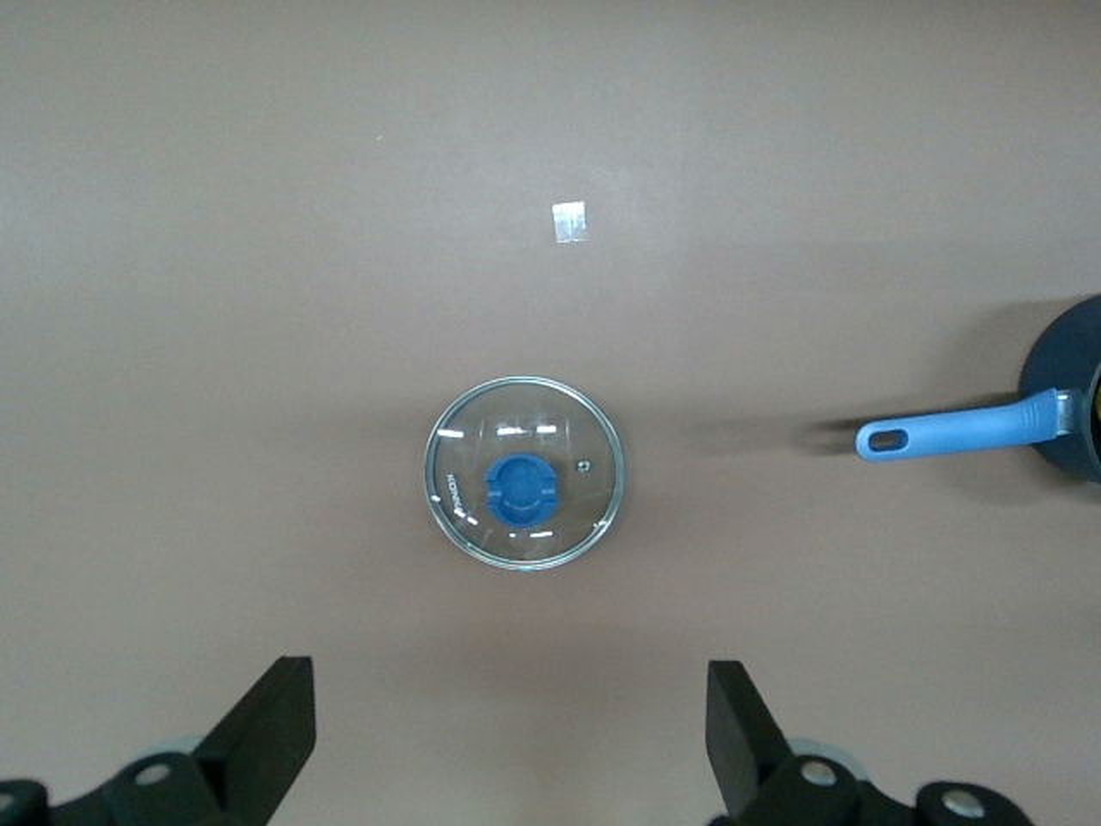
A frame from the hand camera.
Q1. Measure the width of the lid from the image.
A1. 169 mm

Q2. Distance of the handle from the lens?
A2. 473 mm

